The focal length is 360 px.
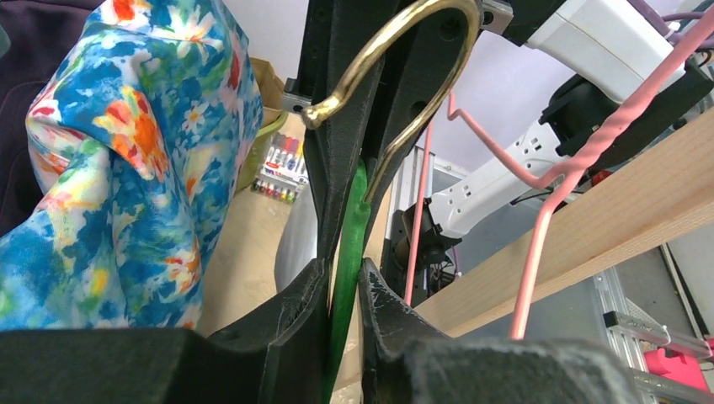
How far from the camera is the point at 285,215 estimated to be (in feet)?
2.046

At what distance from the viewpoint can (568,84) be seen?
41.3 centimetres

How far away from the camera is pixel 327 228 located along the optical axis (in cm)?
15.6

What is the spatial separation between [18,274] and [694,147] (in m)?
0.212

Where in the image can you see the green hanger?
[349,228]

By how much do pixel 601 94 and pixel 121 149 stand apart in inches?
16.96

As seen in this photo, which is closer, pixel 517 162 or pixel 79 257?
pixel 79 257

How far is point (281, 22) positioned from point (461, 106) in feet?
1.268

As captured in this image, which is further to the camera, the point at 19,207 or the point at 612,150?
the point at 612,150

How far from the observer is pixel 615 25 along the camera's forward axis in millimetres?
260

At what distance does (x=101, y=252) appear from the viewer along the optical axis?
14.4 centimetres

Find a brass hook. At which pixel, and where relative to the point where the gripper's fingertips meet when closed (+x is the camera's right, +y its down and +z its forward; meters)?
[396,34], offset (0.020, -0.086, -0.020)

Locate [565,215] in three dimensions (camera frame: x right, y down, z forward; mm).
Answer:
(76, 4, 135)

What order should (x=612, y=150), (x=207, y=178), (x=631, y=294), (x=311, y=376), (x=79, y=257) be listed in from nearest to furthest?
(x=311, y=376)
(x=79, y=257)
(x=207, y=178)
(x=612, y=150)
(x=631, y=294)

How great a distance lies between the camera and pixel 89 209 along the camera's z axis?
0.139 meters

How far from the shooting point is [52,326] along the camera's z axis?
0.121 metres

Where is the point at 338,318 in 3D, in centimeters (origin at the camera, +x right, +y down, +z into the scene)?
(-0.8, 3.8, 12.3)

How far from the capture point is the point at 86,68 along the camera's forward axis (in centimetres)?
15.7

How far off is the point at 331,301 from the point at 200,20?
6.83 inches
